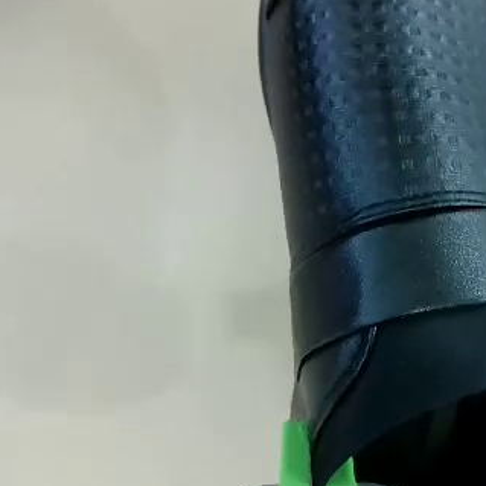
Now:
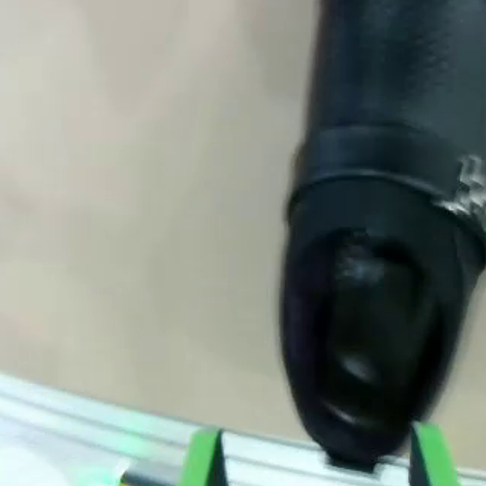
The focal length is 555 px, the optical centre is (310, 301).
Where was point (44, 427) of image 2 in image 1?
out of view
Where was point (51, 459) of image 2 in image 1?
out of view
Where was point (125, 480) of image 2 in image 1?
out of view
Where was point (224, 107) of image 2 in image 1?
out of view
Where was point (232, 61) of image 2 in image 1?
out of view
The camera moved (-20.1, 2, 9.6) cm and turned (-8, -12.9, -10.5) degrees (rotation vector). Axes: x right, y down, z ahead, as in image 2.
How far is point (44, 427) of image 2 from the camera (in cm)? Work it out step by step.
In image 1: out of view, so can't triangulate
Estimated depth ~ 54.8 cm
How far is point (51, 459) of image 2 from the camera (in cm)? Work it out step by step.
In image 1: out of view, so can't triangulate
Estimated depth ~ 55.0 cm
